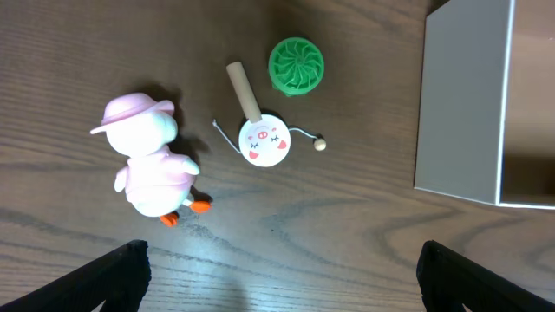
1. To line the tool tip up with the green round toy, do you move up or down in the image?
It's up.
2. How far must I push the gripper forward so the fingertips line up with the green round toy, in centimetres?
Looks like 19.2 cm.
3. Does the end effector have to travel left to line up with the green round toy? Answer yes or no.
No.
